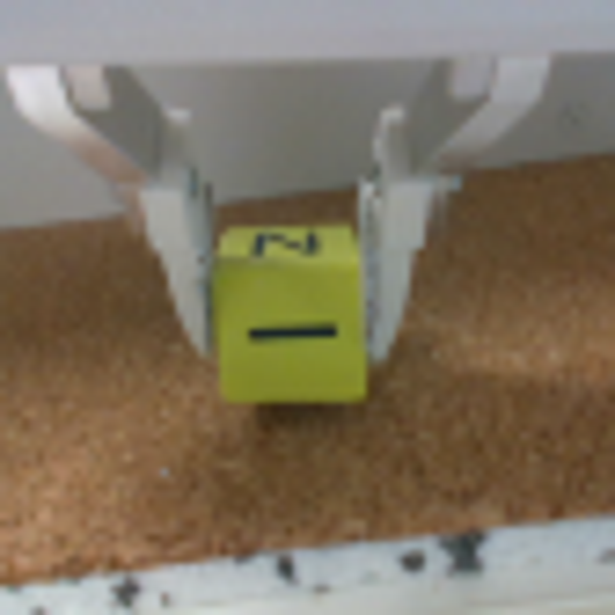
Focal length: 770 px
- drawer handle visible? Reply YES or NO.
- NO
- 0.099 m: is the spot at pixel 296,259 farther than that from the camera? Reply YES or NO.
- YES
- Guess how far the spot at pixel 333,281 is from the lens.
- 0.170 m
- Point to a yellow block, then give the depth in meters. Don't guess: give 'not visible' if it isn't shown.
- 289,318, 0.172 m
